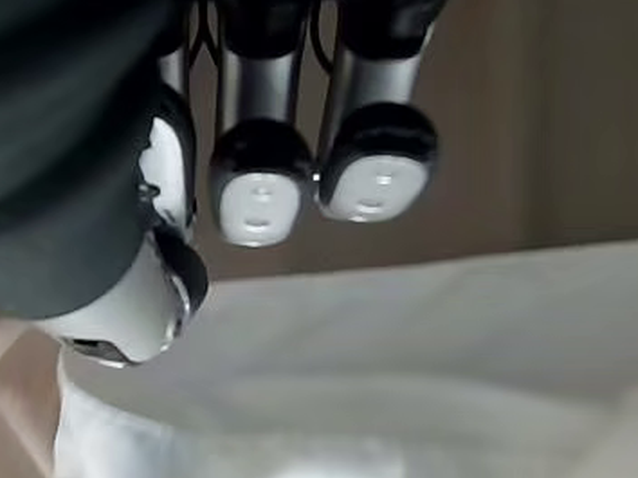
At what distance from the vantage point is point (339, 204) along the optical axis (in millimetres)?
117

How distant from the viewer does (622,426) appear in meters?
0.23

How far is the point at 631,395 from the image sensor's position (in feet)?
0.78

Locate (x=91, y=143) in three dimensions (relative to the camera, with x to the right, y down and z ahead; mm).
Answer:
(-28, -12, 64)

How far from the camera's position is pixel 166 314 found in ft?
0.35

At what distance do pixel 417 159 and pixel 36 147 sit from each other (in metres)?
0.07

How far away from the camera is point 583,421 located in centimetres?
23.3

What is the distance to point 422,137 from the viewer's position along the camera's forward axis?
0.354 feet

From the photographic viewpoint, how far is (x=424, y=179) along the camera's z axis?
0.11 metres

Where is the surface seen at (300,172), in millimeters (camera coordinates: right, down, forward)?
(-4, -13, 108)

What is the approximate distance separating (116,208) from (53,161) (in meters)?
0.01

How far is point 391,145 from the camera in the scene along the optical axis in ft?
0.35

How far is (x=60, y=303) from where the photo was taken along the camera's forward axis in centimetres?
8.2

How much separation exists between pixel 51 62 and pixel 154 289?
54 mm

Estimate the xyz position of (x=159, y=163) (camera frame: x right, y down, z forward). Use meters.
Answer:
(-0.030, -0.014, 0.100)
